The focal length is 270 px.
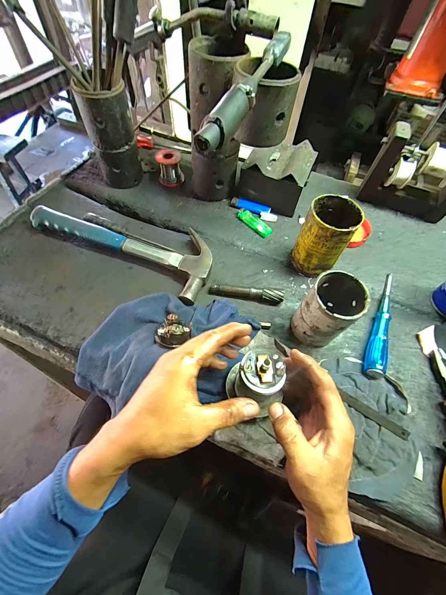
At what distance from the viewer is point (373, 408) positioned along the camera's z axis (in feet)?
1.152

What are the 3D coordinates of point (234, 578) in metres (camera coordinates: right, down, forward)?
(0.018, 0.440, 0.419)

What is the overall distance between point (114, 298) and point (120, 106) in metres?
0.317

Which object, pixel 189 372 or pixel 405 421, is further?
pixel 405 421

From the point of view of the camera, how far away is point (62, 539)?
245mm

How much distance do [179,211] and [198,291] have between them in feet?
0.648

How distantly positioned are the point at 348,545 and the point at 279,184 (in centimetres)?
50.0

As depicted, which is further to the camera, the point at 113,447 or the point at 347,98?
the point at 347,98

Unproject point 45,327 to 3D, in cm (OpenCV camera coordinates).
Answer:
(-26.7, 4.5, 40.1)

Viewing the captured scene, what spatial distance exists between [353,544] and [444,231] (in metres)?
0.579

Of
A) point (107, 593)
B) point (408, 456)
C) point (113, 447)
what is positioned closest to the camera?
point (113, 447)

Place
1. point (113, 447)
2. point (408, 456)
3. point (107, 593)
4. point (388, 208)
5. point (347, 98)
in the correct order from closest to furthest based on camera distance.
point (113, 447) < point (408, 456) < point (107, 593) < point (388, 208) < point (347, 98)

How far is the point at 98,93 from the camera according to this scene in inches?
16.08

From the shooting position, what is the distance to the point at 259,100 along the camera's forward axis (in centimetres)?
34.7

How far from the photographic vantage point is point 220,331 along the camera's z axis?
278 millimetres

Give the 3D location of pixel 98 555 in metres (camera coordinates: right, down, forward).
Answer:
(-0.187, 0.386, 0.401)

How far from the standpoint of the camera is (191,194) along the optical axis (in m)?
0.562

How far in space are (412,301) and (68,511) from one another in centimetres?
53.4

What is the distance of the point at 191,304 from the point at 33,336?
24.7cm

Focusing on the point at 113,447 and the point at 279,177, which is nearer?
the point at 113,447

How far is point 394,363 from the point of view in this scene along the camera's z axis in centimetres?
39.1

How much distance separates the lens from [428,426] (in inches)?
13.66

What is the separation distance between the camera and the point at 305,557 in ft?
0.860
